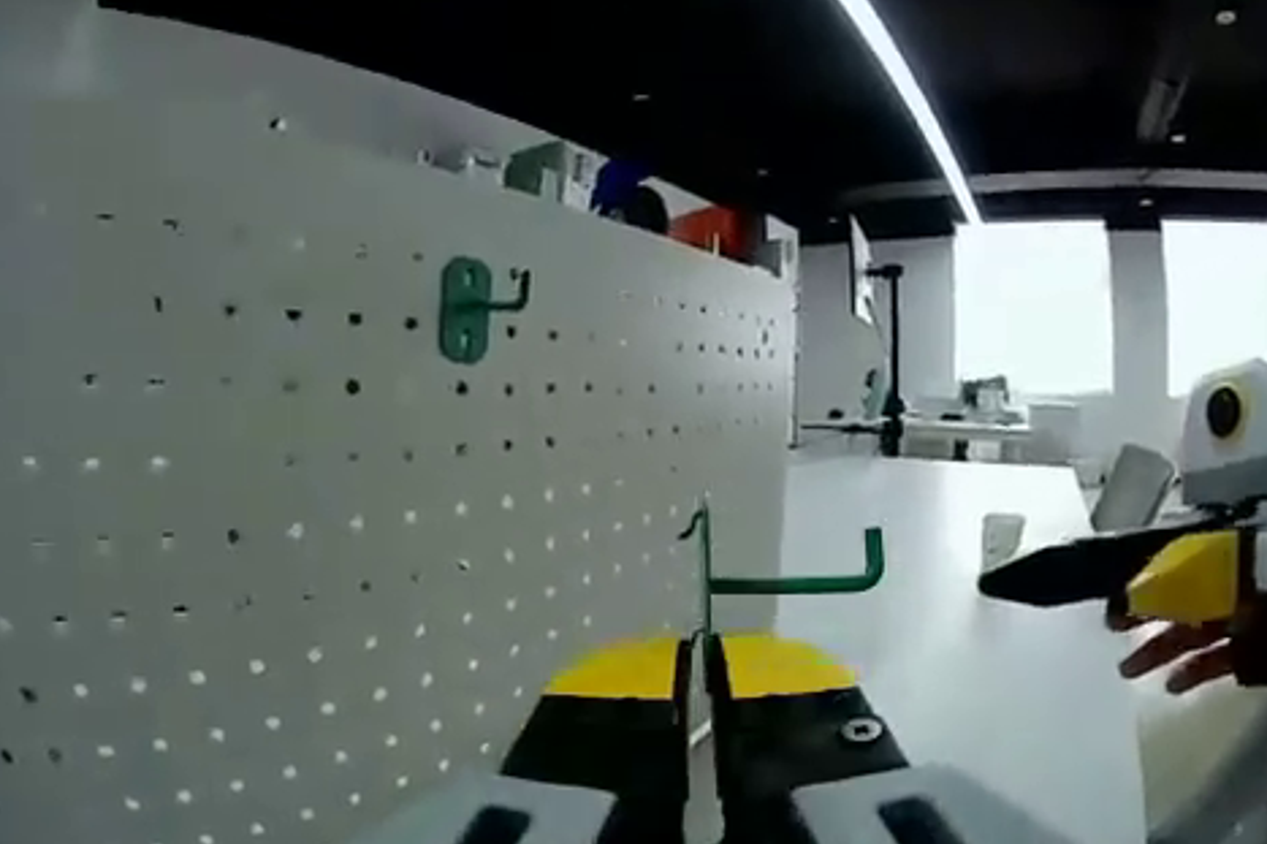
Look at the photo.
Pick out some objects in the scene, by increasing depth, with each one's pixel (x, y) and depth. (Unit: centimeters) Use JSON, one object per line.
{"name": "gray chair", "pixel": [1132, 495], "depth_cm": 79.1}
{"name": "gray chair", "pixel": [1056, 427], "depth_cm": 344.5}

